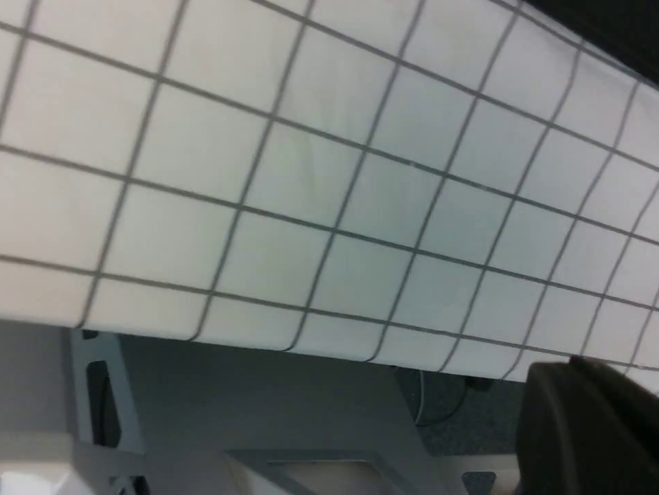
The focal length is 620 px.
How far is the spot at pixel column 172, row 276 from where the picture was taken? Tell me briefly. Somewhere near 0.26m.
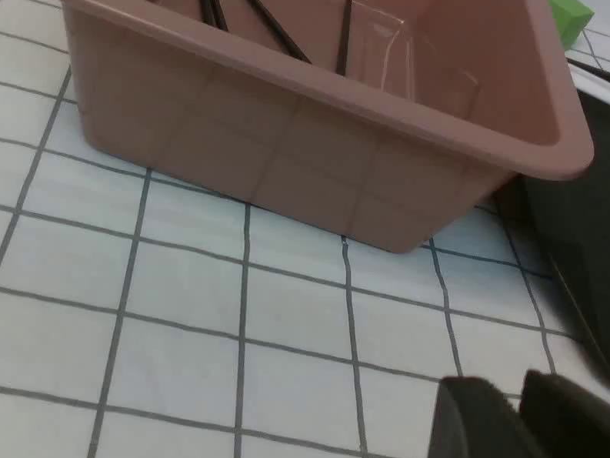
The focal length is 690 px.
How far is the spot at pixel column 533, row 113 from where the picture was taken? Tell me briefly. Somewhere near 0.31m.
